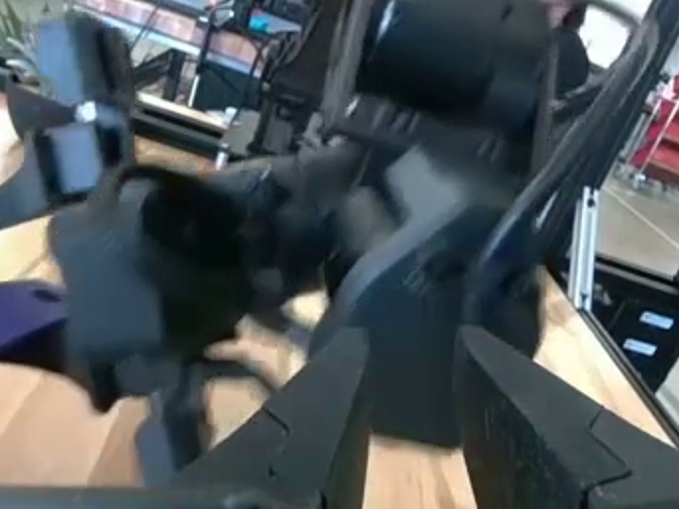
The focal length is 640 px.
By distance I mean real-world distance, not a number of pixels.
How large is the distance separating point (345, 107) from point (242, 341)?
0.816 ft

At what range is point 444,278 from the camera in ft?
0.551

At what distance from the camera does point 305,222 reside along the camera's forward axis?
234mm

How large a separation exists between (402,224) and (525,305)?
0.041 m

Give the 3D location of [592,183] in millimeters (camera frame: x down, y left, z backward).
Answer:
(-83, -297, -738)

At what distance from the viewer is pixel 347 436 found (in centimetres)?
7.1

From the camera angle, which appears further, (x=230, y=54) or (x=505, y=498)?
(x=230, y=54)

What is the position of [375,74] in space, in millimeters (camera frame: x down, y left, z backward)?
(-61, -12, -216)

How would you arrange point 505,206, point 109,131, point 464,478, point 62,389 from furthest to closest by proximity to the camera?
point 464,478 > point 62,389 > point 109,131 > point 505,206

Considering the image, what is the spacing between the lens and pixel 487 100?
0.711 ft

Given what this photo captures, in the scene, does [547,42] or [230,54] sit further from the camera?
[230,54]

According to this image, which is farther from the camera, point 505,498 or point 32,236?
point 32,236

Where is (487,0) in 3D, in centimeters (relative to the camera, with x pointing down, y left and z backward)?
(-8.5, -5.0, -21.2)

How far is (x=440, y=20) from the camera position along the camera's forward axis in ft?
0.681

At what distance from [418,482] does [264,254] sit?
194mm

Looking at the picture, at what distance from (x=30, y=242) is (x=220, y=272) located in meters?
0.290

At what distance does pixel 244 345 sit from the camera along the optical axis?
1.403 ft

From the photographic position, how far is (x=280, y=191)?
0.235 m

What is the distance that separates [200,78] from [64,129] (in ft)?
5.723

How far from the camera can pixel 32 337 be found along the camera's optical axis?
242 millimetres

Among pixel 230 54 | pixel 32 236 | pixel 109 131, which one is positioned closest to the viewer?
pixel 109 131

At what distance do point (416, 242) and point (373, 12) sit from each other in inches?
3.64

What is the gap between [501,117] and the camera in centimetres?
21.8
